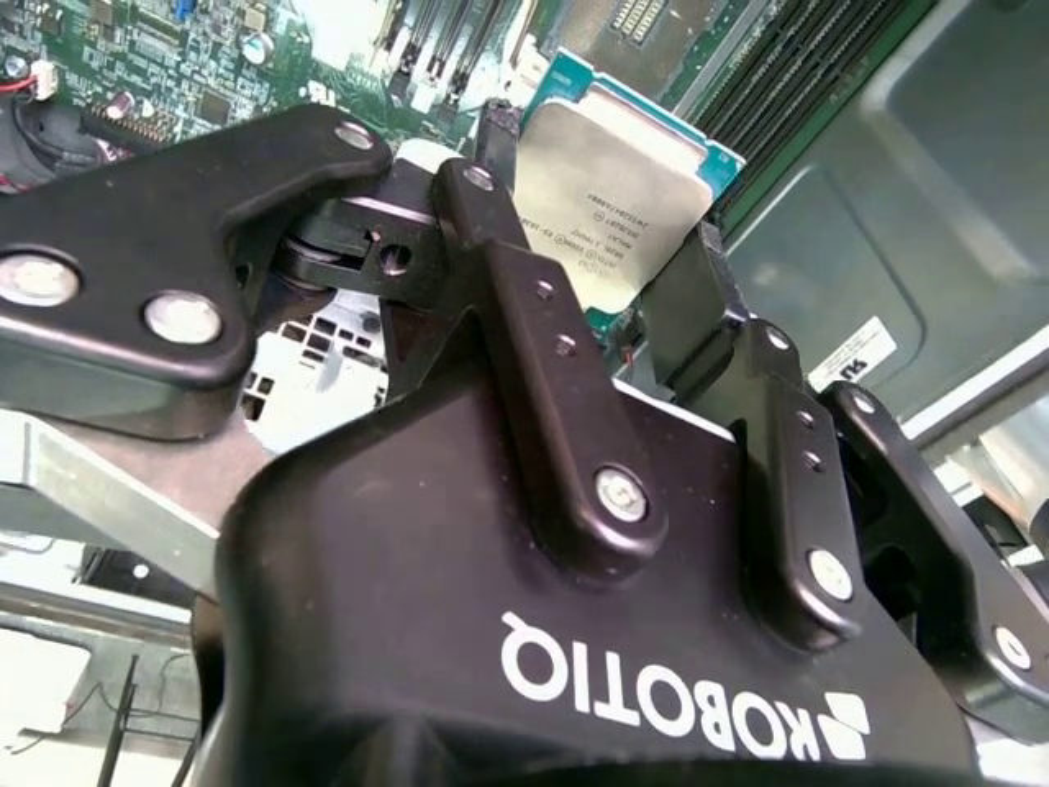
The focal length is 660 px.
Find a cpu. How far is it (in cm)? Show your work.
Position in the image: (618, 174)
Edge pixels: (519, 142), (678, 243)
Span in the image = √((678 − 519)² + (243 − 142)²) = 188 px
Actual span ≈ 3.9 cm
Depth = focal length × actual span / span in the image = 660 × 3.9 / 188 = 13.7 cm
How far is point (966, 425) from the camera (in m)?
0.168
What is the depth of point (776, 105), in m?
0.255
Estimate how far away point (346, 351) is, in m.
0.347
